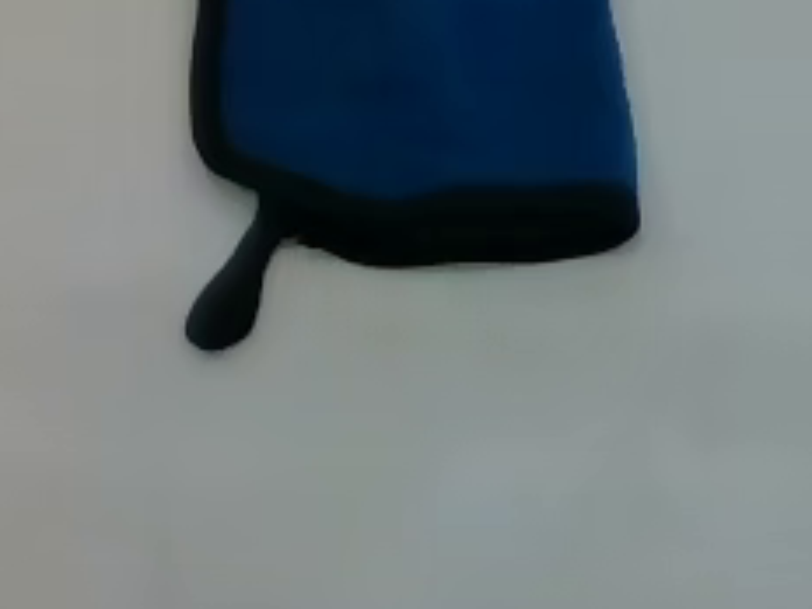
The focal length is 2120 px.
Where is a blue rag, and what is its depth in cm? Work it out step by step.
Location: (407, 64)
Endpoints: (194, 126), (627, 105)
Span in the image = sqrt((627 - 194)^2 + (126 - 105)^2) = 434 px
Real span ≈ 11.3 cm
Distance from the camera = focal length * real span / span in the image = 2120 * 11.3 / 434 = 55.2 cm
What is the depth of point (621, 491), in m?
0.518
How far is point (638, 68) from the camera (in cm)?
58.0
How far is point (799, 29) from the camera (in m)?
0.590
